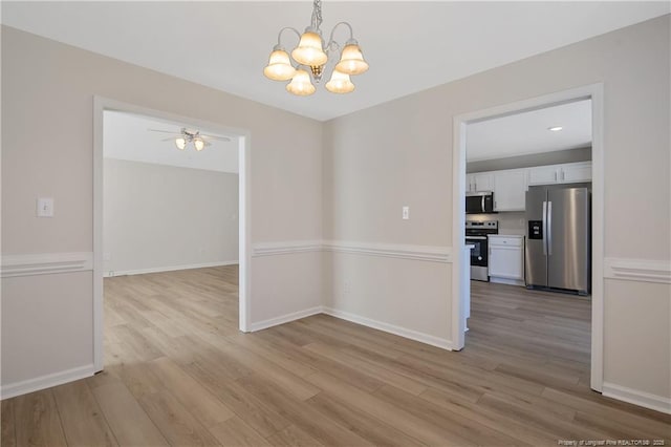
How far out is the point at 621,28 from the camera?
6.90 ft

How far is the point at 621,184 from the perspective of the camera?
2111mm

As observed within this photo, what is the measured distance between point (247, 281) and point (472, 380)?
7.25 ft

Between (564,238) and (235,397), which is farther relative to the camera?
(564,238)

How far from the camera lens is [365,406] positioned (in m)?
2.02

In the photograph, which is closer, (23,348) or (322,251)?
(23,348)

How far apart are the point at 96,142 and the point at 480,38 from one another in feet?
9.38

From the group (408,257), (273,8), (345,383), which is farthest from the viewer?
(408,257)

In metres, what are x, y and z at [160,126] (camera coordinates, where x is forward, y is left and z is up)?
(5.88, 3.16, 1.76)

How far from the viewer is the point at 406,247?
3.26m

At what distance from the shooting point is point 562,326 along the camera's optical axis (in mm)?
3562

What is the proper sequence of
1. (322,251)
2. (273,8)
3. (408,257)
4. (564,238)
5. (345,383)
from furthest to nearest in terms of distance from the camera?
(564,238), (322,251), (408,257), (345,383), (273,8)

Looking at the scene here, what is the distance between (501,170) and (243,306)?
556cm

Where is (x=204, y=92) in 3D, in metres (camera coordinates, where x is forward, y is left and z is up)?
(3.03, 1.22, 1.22)

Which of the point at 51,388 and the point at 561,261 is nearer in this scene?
the point at 51,388

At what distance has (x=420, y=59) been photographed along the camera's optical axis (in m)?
2.52

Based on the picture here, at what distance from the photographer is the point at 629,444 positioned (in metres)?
1.68

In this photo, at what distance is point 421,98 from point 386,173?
0.80 meters

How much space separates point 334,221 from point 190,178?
5.39m

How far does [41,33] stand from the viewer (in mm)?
2168

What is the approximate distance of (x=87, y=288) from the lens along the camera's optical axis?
94.6 inches

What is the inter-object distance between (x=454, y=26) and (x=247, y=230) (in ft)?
8.17

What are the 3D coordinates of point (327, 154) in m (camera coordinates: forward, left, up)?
(4.07, 0.10, 0.86)
